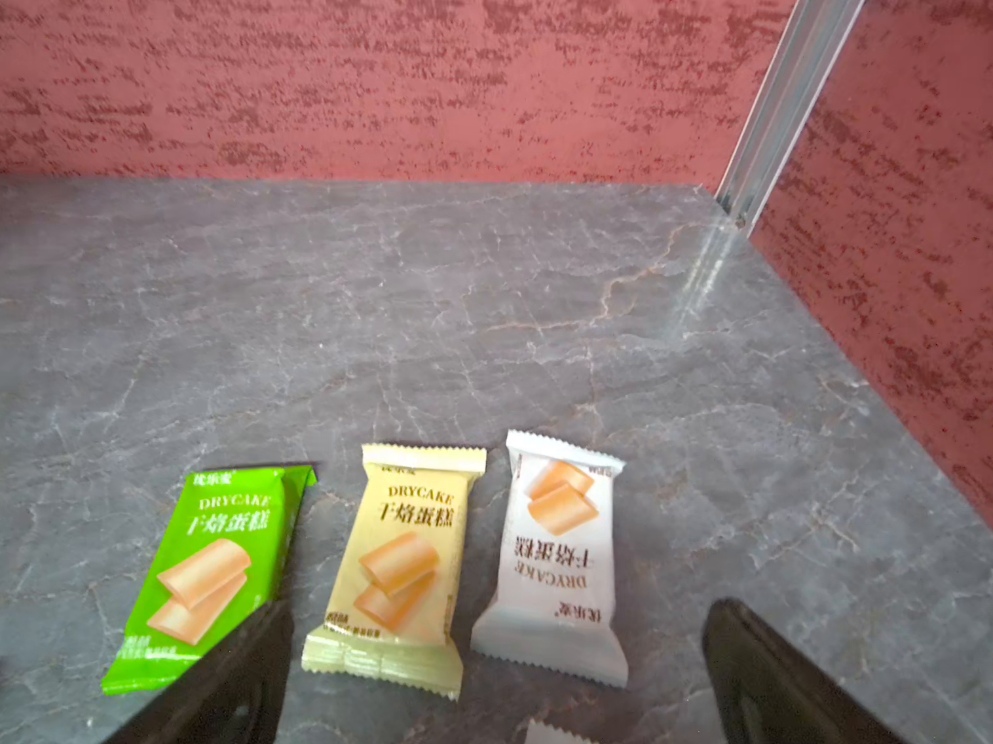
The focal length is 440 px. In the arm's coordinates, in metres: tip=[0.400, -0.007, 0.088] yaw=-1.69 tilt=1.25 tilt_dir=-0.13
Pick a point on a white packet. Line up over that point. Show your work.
White packet: at (546, 619)
Where the gripper would land: (486, 710)
Offset right in the picture ≈ 0.020 m
Offset up in the picture ≈ 0.023 m
Picture right, in the arm's axes = (cos(yaw), sin(yaw)) = (cos(-1.69), sin(-1.69)) = (-0.119, -0.993)
Picture up, in the arm's axes = (-sin(yaw), cos(yaw)) = (0.993, -0.119)
Move = offset right * picture right + offset up * picture up = 0.020 * (-0.119, -0.993) + 0.023 * (0.993, -0.119) = (0.020, -0.023) m
New position = tip + move = (0.400, -0.007) + (0.020, -0.023) = (0.420, -0.030) m
Distance to move = sqrt(0.020^2 + (-0.023)^2) = 0.030 m
Lined up before moving (within 0.02 m)? 0.030 >= 0.02, so no
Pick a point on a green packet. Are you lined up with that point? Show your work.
Green packet: at (214, 575)
Where the gripper would land: (486, 710)
Offset right in the picture ≈ -0.097 m
Offset up in the picture ≈ 0.032 m
Picture right, in the arm's axes = (cos(yaw), sin(yaw)) = (cos(-1.69), sin(-1.69)) = (-0.119, -0.993)
Picture up, in the arm's axes = (-sin(yaw), cos(yaw)) = (0.993, -0.119)
Move = offset right * picture right + offset up * picture up = -0.097 * (-0.119, -0.993) + 0.032 * (0.993, -0.119) = (0.043, 0.093) m
New position = tip + move = (0.400, -0.007) + (0.043, 0.093) = (0.443, 0.086) m
Distance to move = sqrt(0.043^2 + 0.093^2) = 0.102 m
Lined up (within 0.02 m)? 0.102 >= 0.02, so no
